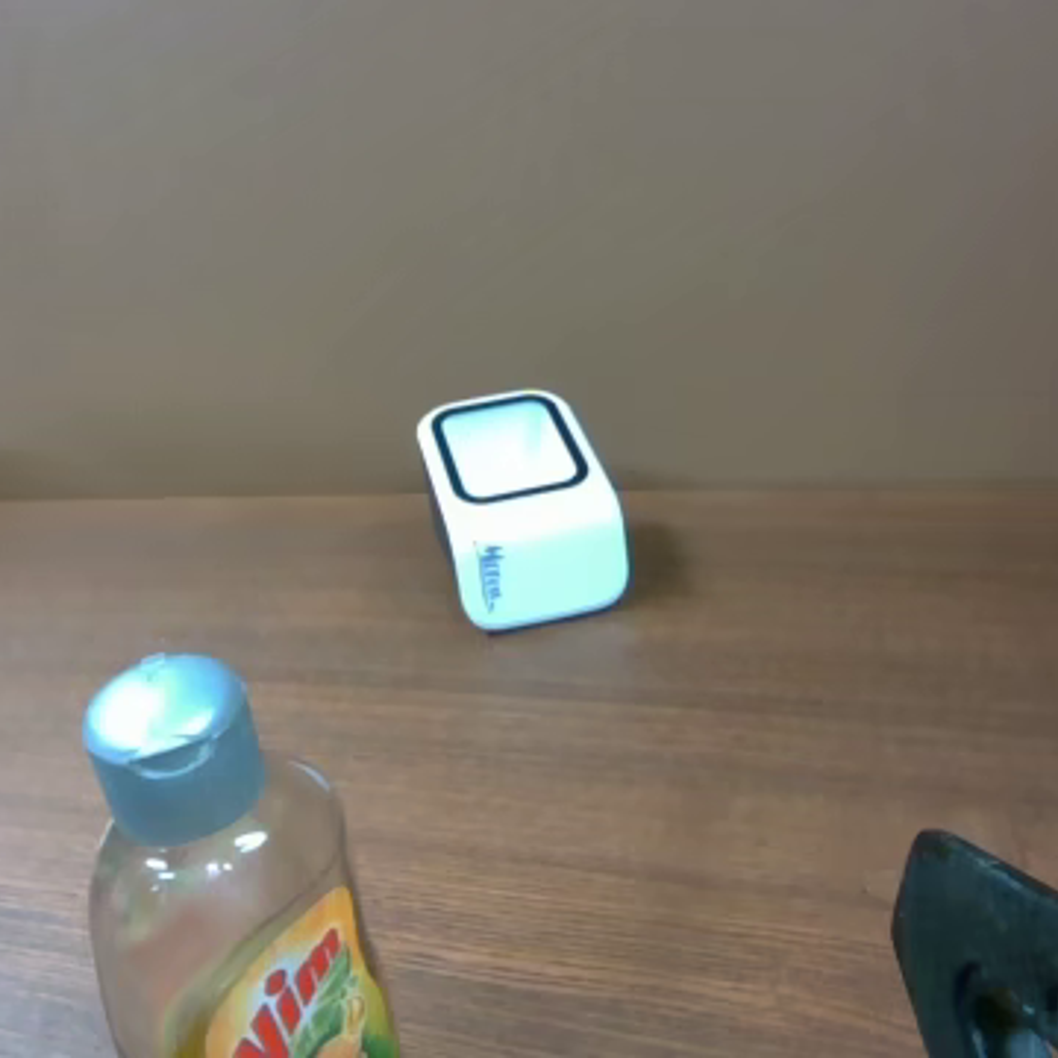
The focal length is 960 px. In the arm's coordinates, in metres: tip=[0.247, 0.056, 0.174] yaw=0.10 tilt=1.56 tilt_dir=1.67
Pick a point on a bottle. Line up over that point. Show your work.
Bottle: pixel (233, 956)
Where the gripper would land: below the image
Error right in the image ≈ -0.050 m
Error up in the image ≈ 0.060 m
Image right, in the arm's axes = (cos(yaw), sin(yaw)) = (cos(0.10), sin(0.10)) = (0.995, 0.100)
Image up, in the arm's axes = (-sin(yaw), cos(yaw)) = (-0.100, 0.995)
Move = error right × image right + error up × image up = -0.050 × (0.995, 0.100) + 0.060 × (-0.100, 0.995) = (-0.056, 0.055) m
Goal = tip + move = (0.247, 0.056) + (-0.056, 0.055) = (0.191, 0.111) m
Length of the move = √((-0.056)² + 0.055²) = 0.078 m
Already lined up (within 0.02 m)? 0.078 ≥ 0.02, so no
